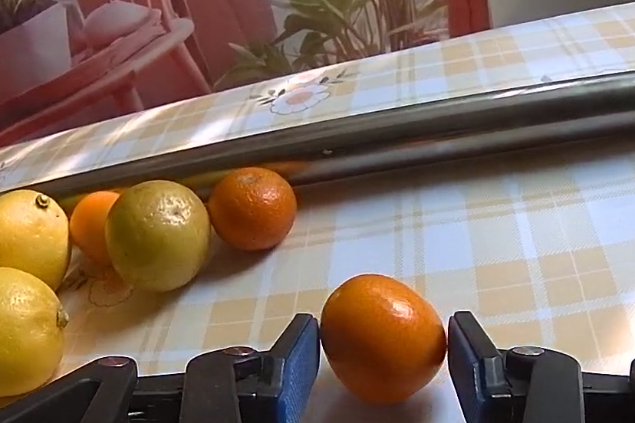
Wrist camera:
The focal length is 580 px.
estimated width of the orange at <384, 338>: 3.3 centimetres.
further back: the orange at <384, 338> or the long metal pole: The long metal pole.
